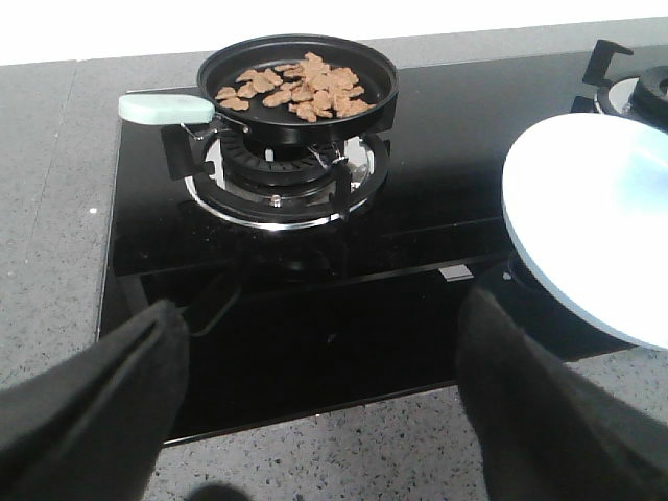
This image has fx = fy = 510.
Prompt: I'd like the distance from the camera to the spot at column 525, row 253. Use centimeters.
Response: Roughly 31.9 centimeters from the viewpoint.

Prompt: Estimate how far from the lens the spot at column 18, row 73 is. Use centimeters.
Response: I'd estimate 60.2 centimeters.

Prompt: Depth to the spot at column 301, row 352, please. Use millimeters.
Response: Approximately 327 millimeters.

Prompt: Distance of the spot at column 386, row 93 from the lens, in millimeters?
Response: I'd estimate 422 millimeters.

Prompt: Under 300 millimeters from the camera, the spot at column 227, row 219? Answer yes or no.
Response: no

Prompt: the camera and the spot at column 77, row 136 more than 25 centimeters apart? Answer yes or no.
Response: yes

